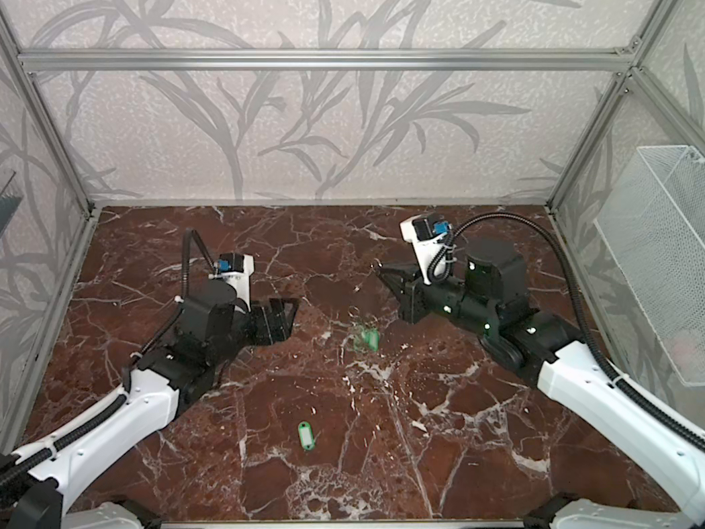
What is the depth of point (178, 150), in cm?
116.6
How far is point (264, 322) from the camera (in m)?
0.735
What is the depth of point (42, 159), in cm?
110.0
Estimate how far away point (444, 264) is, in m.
0.669
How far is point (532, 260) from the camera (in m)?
1.144
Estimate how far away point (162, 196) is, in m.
1.272
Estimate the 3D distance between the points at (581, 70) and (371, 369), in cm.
74.5
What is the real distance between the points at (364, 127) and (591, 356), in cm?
73.1
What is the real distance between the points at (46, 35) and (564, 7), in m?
0.980
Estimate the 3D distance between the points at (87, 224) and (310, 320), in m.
0.636
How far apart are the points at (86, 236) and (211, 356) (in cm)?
70.2
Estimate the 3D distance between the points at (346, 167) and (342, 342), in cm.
44.6
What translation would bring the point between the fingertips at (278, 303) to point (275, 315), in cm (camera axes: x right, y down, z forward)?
0.0, 0.6, -9.6
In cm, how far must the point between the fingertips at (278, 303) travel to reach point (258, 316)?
10.6
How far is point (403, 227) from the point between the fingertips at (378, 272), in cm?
10.9
